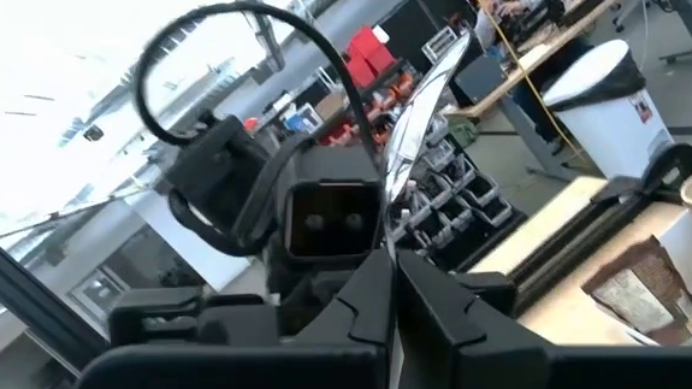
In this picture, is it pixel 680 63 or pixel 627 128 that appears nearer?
pixel 627 128

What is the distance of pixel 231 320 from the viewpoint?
151 mm

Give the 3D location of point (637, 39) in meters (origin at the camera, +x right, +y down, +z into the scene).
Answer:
(2.408, -1.284, 3.148)

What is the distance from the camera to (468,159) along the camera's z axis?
2282 millimetres

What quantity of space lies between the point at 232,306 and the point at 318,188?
0.060 m

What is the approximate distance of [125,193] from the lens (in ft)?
14.767

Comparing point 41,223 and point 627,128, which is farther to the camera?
point 41,223

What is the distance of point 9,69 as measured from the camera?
302.3 centimetres

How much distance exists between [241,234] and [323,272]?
0.059 metres

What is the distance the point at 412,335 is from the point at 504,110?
8.529 ft

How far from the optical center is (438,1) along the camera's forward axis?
14.841 feet

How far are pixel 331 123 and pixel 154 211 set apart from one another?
3.301 m

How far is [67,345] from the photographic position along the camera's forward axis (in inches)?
19.62

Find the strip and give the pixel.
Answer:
(409, 135)

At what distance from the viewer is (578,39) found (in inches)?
83.30

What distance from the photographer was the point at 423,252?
219.4cm

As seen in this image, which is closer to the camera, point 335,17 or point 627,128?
point 627,128

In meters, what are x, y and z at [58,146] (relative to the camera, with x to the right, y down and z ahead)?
(-2.779, -0.465, 3.776)
